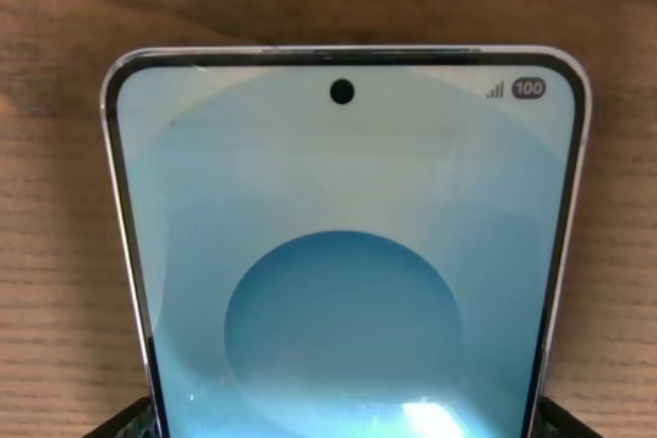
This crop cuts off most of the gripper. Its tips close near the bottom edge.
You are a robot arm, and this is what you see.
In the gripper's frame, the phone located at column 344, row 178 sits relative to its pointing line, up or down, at 52 millimeters up.
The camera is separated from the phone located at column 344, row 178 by 71 millimeters.
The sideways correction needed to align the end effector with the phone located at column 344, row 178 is 2 millimeters to the right.
